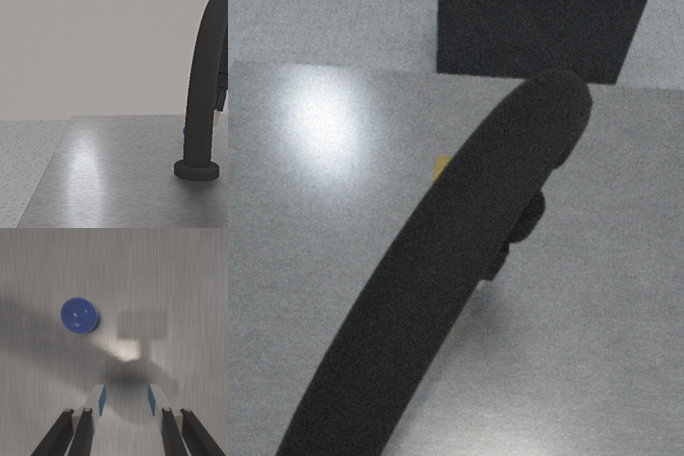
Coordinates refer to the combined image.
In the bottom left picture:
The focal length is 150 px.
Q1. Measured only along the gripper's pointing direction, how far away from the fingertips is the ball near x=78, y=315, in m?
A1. 0.007 m

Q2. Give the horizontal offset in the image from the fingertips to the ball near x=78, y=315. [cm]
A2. left: 4.9 cm

